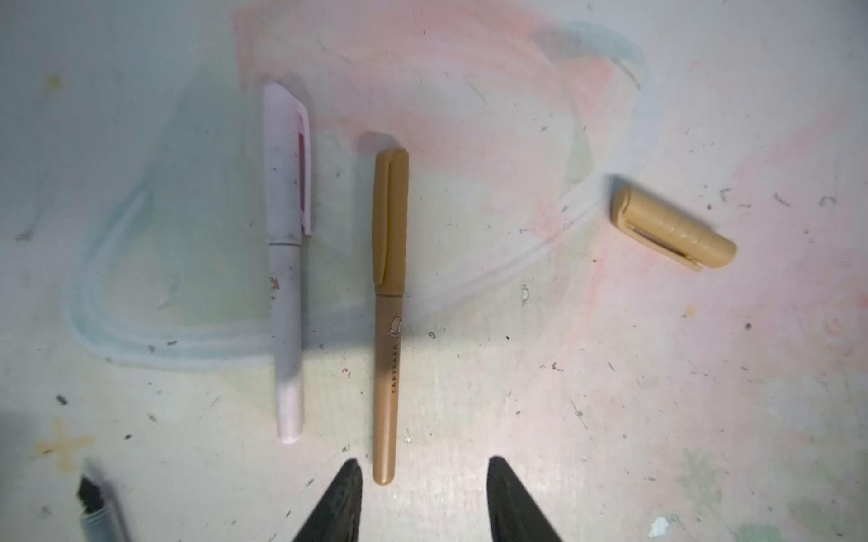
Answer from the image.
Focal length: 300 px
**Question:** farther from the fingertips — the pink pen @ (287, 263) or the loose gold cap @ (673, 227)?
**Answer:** loose gold cap

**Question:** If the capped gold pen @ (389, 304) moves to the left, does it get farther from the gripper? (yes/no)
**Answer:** Yes

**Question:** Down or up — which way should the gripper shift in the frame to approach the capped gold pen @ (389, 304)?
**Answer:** up

